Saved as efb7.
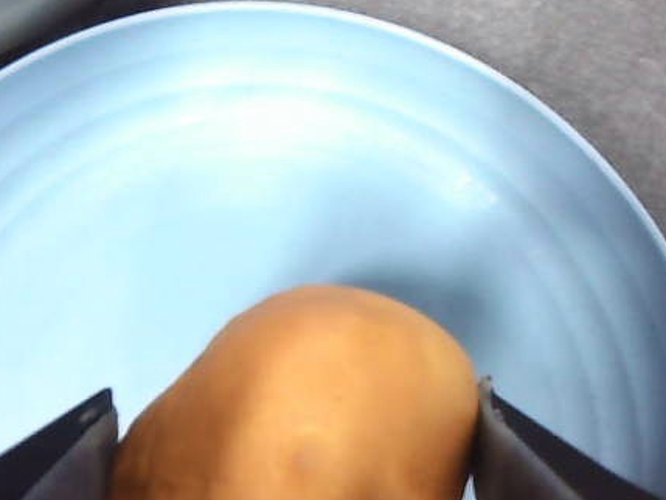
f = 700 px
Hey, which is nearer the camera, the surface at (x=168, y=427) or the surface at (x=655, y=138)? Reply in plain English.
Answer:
The nearer to the camera, of the surface at (x=168, y=427) and the surface at (x=655, y=138), is the surface at (x=168, y=427).
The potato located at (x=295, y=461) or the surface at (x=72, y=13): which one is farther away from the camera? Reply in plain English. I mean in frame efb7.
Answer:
Measured from the camera, the farther of the potato located at (x=295, y=461) and the surface at (x=72, y=13) is the surface at (x=72, y=13).
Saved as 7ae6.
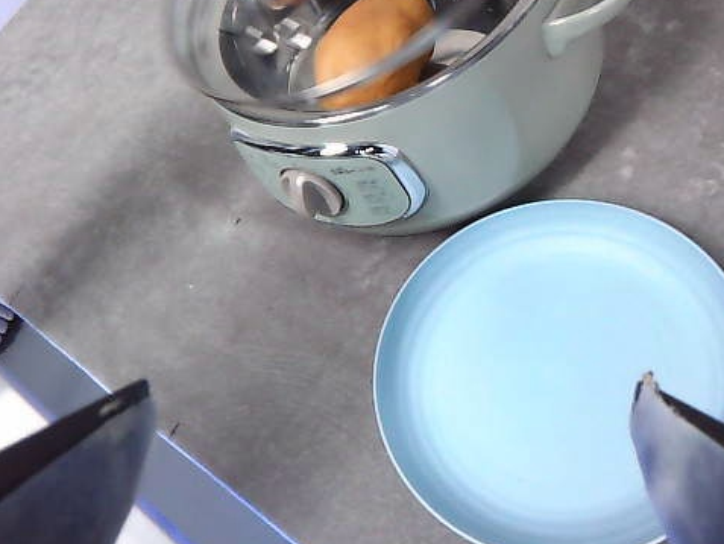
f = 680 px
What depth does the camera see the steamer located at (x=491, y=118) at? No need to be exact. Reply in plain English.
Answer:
The camera's distance to the steamer located at (x=491, y=118) comes out to 359 mm.
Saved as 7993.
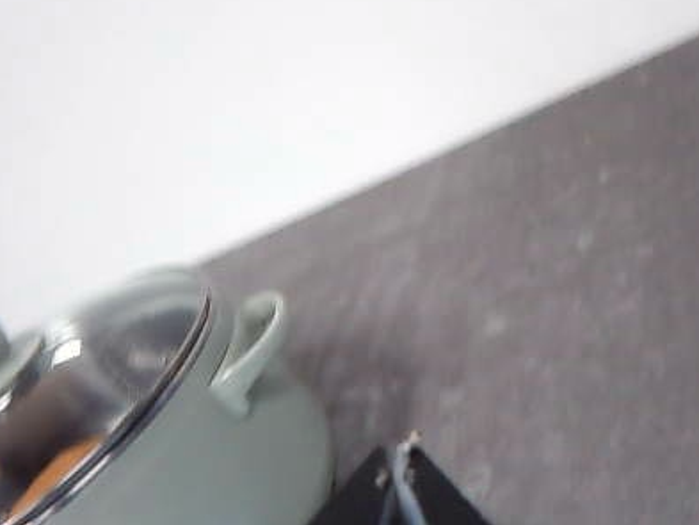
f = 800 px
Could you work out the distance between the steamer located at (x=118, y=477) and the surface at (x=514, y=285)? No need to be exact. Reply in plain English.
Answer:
The 3D distance between the steamer located at (x=118, y=477) and the surface at (x=514, y=285) comes to 293 mm.
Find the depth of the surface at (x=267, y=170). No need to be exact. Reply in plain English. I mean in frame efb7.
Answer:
The surface at (x=267, y=170) is at a depth of 172 mm.
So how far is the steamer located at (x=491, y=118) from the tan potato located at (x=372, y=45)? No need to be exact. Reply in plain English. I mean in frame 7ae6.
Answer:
The steamer located at (x=491, y=118) and the tan potato located at (x=372, y=45) sit about 95 mm from each other.
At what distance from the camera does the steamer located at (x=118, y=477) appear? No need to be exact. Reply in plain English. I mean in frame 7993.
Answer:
The camera's distance to the steamer located at (x=118, y=477) comes out to 345 mm.
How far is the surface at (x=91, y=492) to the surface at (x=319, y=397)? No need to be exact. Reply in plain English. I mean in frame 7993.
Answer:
The distance of the surface at (x=91, y=492) from the surface at (x=319, y=397) is about 236 mm.
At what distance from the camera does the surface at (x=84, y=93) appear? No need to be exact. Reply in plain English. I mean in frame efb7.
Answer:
The range from the camera to the surface at (x=84, y=93) is 164 mm.
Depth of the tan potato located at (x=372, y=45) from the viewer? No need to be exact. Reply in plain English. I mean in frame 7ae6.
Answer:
Judging by eye, the tan potato located at (x=372, y=45) is 407 mm from the camera.
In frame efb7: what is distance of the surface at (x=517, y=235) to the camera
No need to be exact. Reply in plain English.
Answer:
The distance between the lens and the surface at (x=517, y=235) is 165 mm.
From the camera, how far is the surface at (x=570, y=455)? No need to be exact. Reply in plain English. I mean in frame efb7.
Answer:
The camera's distance to the surface at (x=570, y=455) comes out to 110 mm.
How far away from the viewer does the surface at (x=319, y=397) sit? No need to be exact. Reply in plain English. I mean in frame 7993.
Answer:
The scene depth at the surface at (x=319, y=397) is 559 mm.
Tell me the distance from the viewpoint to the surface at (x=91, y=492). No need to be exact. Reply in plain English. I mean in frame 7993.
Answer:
The z-distance from the camera to the surface at (x=91, y=492) is 340 mm.
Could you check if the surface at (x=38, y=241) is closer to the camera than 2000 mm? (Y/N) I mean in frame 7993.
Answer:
Y
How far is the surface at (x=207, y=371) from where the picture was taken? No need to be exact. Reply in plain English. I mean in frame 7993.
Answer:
Looking through the camera, the surface at (x=207, y=371) is about 385 mm away.
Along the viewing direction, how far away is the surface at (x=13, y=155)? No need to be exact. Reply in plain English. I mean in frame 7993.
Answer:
The picture puts the surface at (x=13, y=155) at a depth of 909 mm.
